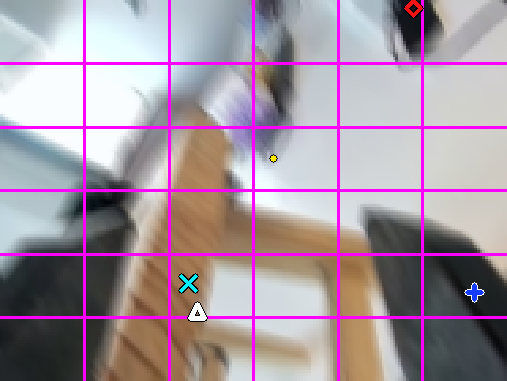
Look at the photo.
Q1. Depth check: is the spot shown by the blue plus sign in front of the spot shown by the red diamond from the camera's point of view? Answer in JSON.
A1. {"estimate": true}

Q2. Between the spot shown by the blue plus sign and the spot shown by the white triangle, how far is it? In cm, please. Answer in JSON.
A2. {"estimate_cm": 6.5}

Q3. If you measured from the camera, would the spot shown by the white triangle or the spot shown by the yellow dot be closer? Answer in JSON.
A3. {"estimate": "spot shown by the white triangle"}

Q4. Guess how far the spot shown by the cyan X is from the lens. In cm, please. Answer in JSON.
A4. {"estimate_cm": 10.1}

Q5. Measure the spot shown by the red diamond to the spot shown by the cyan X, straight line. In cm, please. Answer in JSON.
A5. {"estimate_cm": 56.9}

